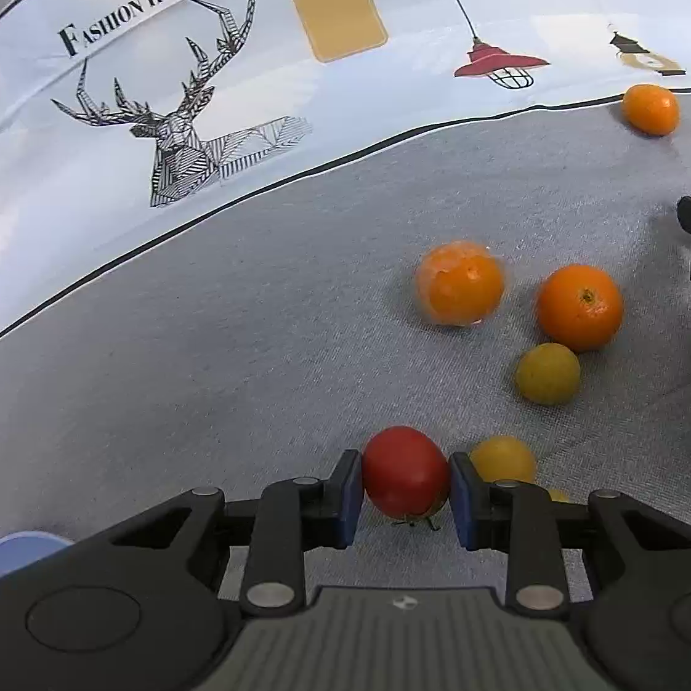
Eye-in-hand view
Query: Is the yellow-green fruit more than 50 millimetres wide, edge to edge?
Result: No.
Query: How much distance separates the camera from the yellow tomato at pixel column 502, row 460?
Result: Approximately 161 millimetres.
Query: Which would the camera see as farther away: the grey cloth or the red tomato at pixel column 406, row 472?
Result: The grey cloth.
